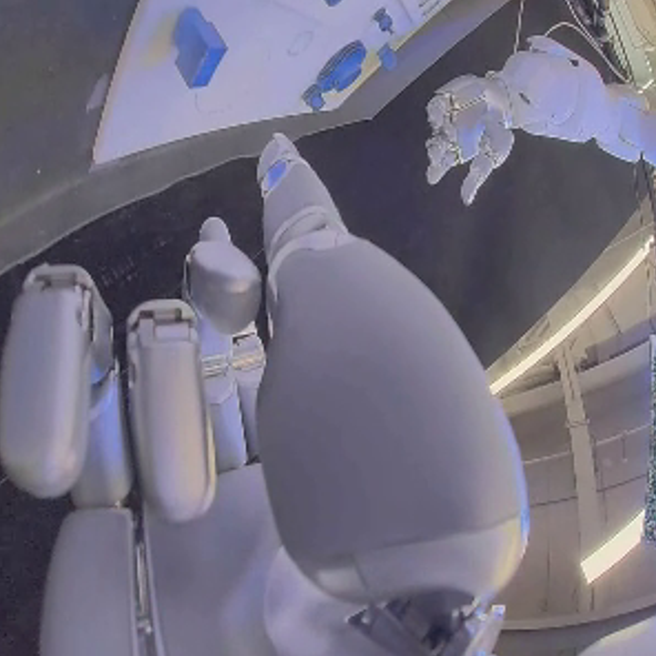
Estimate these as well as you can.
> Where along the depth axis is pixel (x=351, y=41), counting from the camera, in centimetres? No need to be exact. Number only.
24
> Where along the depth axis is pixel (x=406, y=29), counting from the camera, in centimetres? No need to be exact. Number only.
30
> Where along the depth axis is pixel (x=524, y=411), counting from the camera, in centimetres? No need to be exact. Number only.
269
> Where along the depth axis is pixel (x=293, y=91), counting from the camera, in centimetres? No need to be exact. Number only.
26
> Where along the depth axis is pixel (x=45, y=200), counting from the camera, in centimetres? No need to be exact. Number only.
12
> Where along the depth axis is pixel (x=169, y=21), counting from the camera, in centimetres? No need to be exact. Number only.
9
